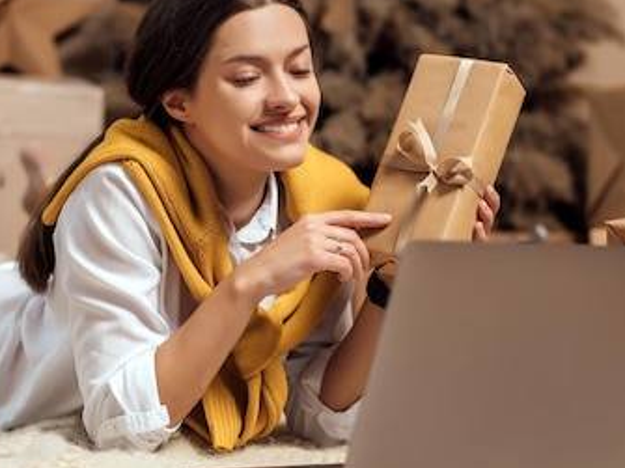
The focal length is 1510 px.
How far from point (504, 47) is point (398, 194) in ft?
5.21

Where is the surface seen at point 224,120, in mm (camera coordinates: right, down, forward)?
(-86, -112, 1477)

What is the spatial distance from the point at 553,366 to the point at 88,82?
6.73 feet

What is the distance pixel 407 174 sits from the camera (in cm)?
144

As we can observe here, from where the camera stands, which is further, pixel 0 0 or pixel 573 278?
pixel 0 0

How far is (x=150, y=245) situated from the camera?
4.88ft

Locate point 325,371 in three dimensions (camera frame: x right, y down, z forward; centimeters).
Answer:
(1, 15, 160)

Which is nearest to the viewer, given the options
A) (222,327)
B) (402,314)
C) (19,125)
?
(402,314)

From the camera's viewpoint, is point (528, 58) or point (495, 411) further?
point (528, 58)

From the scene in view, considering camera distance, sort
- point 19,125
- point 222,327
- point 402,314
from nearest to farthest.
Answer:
1. point 402,314
2. point 222,327
3. point 19,125

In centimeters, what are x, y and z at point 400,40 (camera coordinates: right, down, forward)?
(17, -38, 292)

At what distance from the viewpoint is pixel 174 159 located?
1.54 m

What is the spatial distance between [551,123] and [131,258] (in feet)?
5.64

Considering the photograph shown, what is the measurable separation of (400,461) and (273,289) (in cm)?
32

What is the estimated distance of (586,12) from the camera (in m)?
3.04

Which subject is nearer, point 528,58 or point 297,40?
point 297,40

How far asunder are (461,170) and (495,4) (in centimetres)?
164

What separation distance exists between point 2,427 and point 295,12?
21.4 inches

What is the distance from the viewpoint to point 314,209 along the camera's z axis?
1.58 metres

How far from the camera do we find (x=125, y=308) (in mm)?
1454

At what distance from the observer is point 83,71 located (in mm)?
3191

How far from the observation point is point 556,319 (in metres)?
1.10

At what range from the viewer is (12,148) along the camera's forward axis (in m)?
2.89
